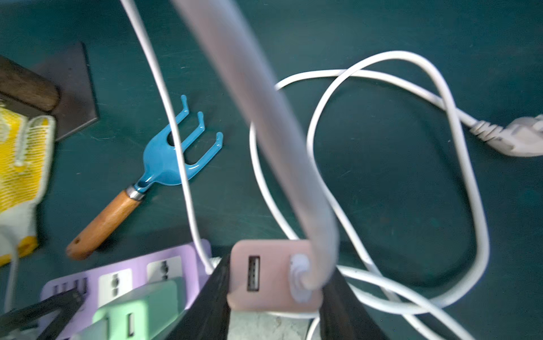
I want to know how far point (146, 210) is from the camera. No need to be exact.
From the viewpoint of this photo, point (146, 210) is 22 cm away.
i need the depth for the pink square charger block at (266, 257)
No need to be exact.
The pink square charger block at (266, 257) lies at roughly 8 cm from the camera.
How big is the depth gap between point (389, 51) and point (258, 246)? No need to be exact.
Behind point (258, 246), at a greater camera distance, sits point (389, 51), by 13 cm.
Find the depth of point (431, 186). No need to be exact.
Seen from the camera, point (431, 186) lies at a depth of 19 cm.
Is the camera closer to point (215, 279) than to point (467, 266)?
yes
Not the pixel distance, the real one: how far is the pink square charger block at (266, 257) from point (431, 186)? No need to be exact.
A straight line from the pink square charger block at (266, 257) to point (431, 186) would be 20 cm long.
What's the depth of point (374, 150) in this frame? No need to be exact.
The camera is separated from point (374, 150) by 21 cm.
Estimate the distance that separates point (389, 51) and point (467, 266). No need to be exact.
Between point (389, 51) and point (467, 266), the distance is 21 cm.
